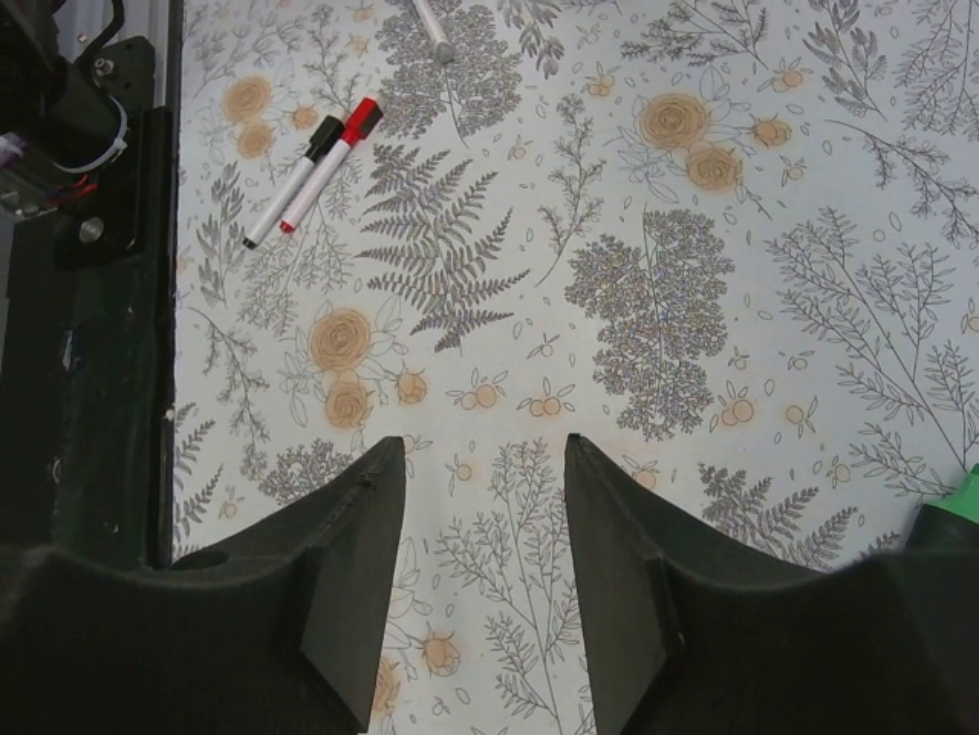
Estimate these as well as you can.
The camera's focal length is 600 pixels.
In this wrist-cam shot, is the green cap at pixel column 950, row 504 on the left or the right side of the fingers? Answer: Right
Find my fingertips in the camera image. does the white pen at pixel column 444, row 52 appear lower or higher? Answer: Higher
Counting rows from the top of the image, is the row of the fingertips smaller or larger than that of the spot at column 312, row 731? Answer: Smaller
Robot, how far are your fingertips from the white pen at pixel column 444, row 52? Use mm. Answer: 343 millimeters
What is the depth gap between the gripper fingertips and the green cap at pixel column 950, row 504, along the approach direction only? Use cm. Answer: 4.2 centimeters
